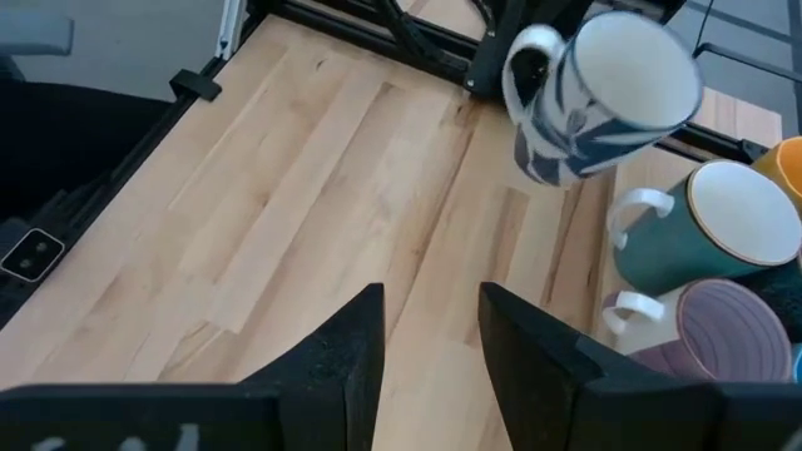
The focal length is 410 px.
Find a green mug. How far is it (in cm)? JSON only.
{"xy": [717, 229], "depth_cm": 31.0}
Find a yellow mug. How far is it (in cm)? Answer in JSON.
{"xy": [778, 164], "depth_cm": 37.7}
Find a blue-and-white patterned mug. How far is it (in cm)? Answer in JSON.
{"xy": [619, 93], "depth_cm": 24.0}
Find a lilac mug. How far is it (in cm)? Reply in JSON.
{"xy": [703, 332], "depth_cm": 29.0}
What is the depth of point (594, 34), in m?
0.24
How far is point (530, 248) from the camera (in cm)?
46.9
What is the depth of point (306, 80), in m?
0.54
